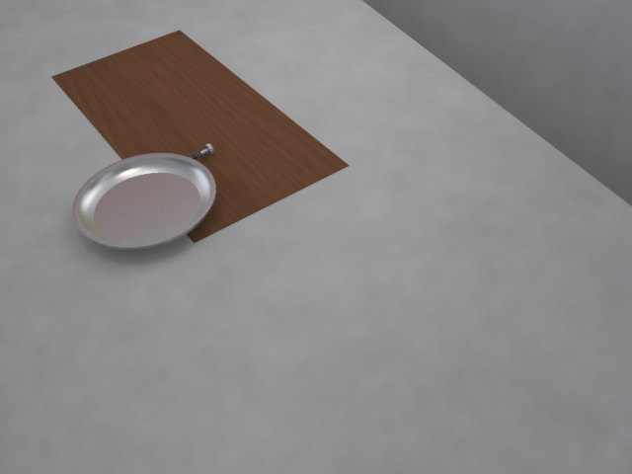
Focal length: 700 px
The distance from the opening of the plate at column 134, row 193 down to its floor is 0.014 m.
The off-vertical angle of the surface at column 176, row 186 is 90 degrees.
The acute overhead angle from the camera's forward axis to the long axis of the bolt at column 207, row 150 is 53 degrees.
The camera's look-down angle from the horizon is 44 degrees.
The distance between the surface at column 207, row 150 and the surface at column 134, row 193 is 0.106 m.
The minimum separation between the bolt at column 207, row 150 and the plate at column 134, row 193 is 0.010 m.
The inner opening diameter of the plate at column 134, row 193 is 0.155 m.
